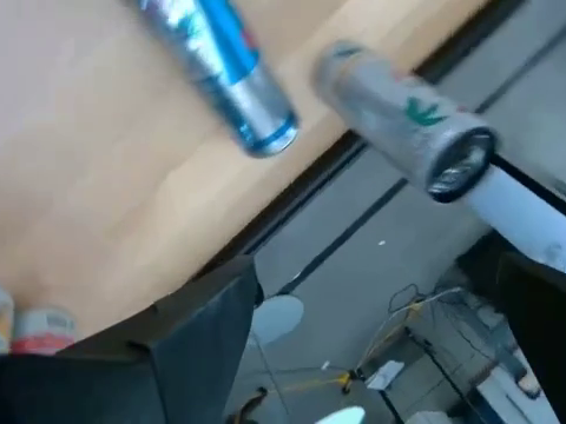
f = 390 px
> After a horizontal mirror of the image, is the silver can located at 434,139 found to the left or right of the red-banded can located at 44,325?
Left
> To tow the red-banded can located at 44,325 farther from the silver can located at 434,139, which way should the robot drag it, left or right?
Left
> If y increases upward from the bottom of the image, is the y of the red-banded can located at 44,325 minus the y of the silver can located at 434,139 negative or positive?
Negative
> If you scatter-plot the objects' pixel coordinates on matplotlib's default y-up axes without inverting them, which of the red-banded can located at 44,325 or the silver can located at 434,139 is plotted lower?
The silver can
